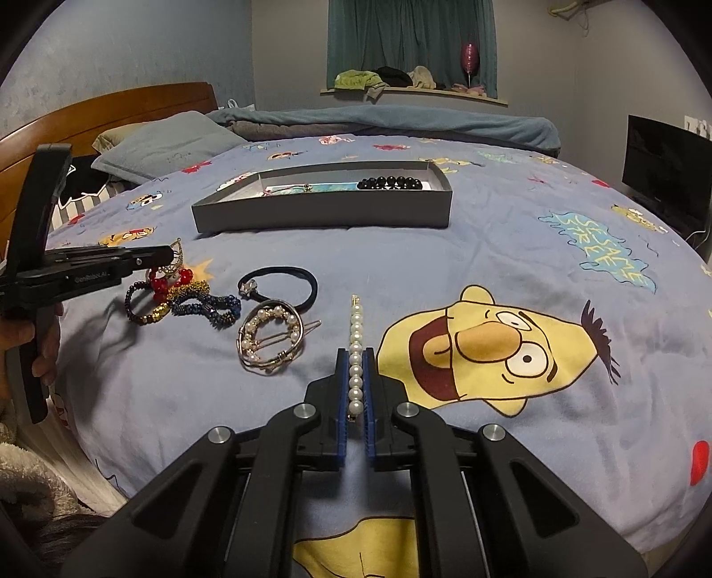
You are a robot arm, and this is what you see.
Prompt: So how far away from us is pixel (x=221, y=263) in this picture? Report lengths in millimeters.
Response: It's 225 mm away.

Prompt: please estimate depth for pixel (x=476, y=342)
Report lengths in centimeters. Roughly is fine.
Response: Somewhere near 13 cm.

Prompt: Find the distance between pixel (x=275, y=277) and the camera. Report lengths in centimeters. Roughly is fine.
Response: Approximately 19 cm.

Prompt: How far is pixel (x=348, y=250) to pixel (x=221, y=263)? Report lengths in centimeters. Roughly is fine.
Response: Best guess: 11 cm.

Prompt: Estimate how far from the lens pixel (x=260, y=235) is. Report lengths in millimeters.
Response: I'd say 266 mm.

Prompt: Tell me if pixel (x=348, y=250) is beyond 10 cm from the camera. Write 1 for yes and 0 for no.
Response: 1

